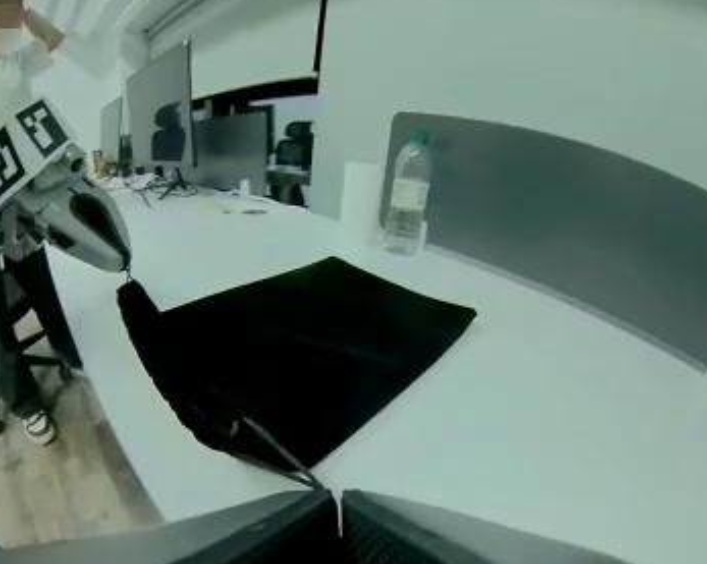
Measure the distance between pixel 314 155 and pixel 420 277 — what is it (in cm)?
80.6

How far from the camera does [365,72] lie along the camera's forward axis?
0.892 meters

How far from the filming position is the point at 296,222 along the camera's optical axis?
0.720 meters

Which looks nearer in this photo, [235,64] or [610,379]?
[610,379]

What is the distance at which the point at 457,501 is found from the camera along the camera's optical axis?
15.2cm

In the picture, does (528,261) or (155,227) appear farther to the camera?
(155,227)

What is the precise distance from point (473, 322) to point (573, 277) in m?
0.247

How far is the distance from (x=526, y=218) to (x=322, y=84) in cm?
86.0

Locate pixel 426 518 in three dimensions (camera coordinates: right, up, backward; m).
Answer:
(0.023, -0.068, -0.073)

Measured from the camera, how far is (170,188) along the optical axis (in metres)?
1.027

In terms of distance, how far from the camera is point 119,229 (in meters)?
0.299

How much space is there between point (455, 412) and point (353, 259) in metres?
0.345

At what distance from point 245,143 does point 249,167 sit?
76 millimetres

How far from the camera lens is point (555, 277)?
483 millimetres

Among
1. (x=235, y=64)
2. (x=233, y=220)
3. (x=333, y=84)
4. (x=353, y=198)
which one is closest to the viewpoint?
(x=353, y=198)

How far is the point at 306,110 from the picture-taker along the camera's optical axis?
2.851 m

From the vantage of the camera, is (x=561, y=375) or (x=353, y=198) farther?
(x=353, y=198)

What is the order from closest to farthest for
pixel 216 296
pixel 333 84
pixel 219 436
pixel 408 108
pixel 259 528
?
pixel 259 528 < pixel 219 436 < pixel 216 296 < pixel 408 108 < pixel 333 84

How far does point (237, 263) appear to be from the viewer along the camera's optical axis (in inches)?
18.14

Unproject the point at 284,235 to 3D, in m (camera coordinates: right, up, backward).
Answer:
(-0.138, 0.096, -0.620)

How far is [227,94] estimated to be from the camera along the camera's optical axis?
1.433 m

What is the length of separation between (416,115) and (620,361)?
52.7 cm

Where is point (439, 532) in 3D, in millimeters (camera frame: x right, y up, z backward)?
(24, -66, -64)
